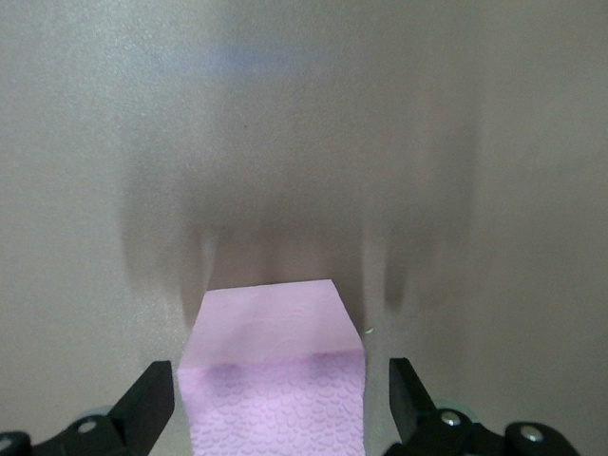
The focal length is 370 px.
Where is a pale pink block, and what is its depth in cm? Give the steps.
Location: (271, 372)
Edges: (179, 368), (364, 368)
Span in pixels = 364 - 179 = 185 px
True span ≈ 5.8 cm
Distance = focal length · true span / span in pixels = 370 · 5.8 / 185 = 11.6 cm
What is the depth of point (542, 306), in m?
0.198
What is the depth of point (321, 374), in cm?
11.6
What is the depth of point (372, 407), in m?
0.196
